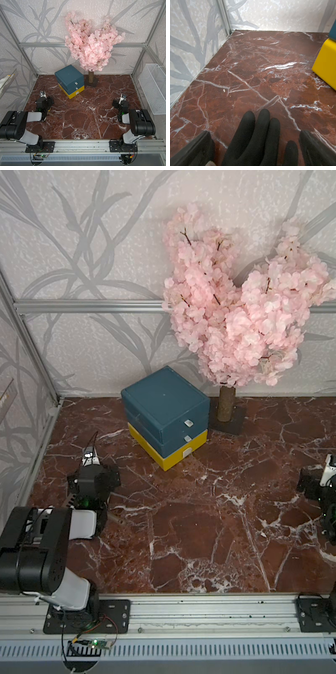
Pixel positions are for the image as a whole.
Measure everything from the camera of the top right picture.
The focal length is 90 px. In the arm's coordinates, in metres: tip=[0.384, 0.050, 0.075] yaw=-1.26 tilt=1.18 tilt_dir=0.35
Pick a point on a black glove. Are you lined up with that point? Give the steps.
Black glove: pixel (260, 129)
Going straight down, the gripper lands at: (257, 143)
Error right in the picture ≈ 0.005 m
Error up in the picture ≈ 0.017 m
Picture right, in the arm's axes = (cos(yaw), sin(yaw)) = (cos(-1.26), sin(-1.26)) = (0.306, -0.952)
Picture up, in the arm's axes = (-sin(yaw), cos(yaw)) = (0.952, 0.306)
Move = error right × picture right + error up × picture up = 0.005 × (0.306, -0.952) + 0.017 × (0.952, 0.306) = (0.018, 0.000) m
Goal = tip + move = (0.384, 0.050) + (0.018, 0.000) = (0.402, 0.050) m
Length of the move = √(0.018² + 0.000²) = 0.018 m
Lined up (within 0.02 m)? 0.018 < 0.02, so yes
